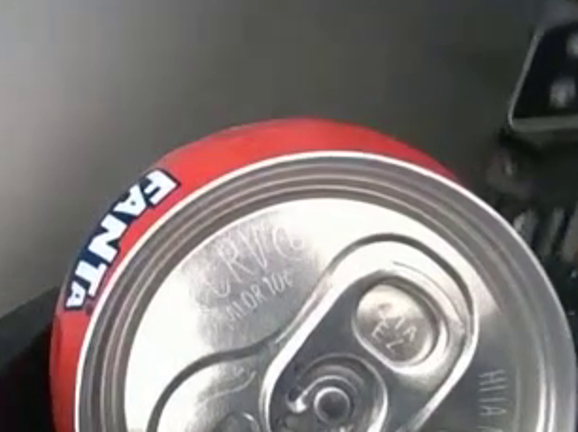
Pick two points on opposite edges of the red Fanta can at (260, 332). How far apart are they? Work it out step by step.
Real span ≈ 5.8 cm
Edges: (55, 332), (569, 332)
Span in pixels = 569 − 55 = 514 px
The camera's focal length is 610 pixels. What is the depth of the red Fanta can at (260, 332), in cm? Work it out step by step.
Distance = focal length × real span / span in pixels = 610 × 5.8 / 514 = 6.9 cm
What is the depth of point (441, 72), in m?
0.227
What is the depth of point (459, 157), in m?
0.228
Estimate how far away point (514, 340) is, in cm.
6.8
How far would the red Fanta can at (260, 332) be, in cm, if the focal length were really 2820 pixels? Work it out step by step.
Distance = focal length × real span / span in pixels = 2820 × 5.8 / 514 = 31.8 cm
